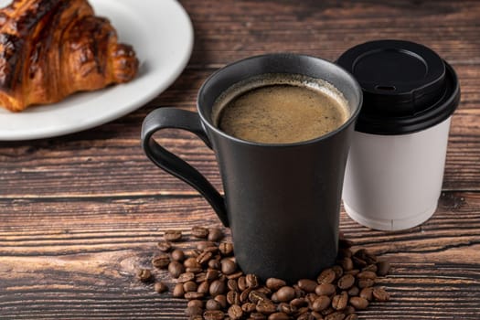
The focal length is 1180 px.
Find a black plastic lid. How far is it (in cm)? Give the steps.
Pixel: (401, 86)
Edge pixels: (337, 60), (455, 108)
Size in pixels = √((455 − 337)² + (108 − 60)²) = 127 px
Real size ≈ 7.6 cm
Depth = focal length × real size ÷ size in pixels = 1180 × 7.6 ÷ 127 = 70.6 cm
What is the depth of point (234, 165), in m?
0.665
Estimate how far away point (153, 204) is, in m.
0.810
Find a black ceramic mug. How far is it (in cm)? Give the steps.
Pixel: (268, 174)
Edge pixels: (222, 68), (314, 276)
Size in pixels = √((314 − 222)² + (276 − 68)²) = 227 px
Real size ≈ 13.3 cm
Depth = focal length × real size ÷ size in pixels = 1180 × 13.3 ÷ 227 = 69.1 cm
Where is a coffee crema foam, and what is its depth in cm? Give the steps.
Pixel: (280, 109)
Edge pixels: (212, 111), (347, 107)
Size in pixels = √((347 − 212)² + (111 − 107)²) = 135 px
Real size ≈ 8.0 cm
Depth = focal length × real size ÷ size in pixels = 1180 × 8.0 ÷ 135 = 69.9 cm
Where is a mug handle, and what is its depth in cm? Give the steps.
Pixel: (174, 160)
Edge pixels: (154, 110), (227, 226)
Size in pixels = √((227 − 154)² + (226 − 110)²) = 137 px
Real size ≈ 8.0 cm
Depth = focal length × real size ÷ size in pixels = 1180 × 8.0 ÷ 137 = 68.9 cm
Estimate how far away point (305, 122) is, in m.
0.682
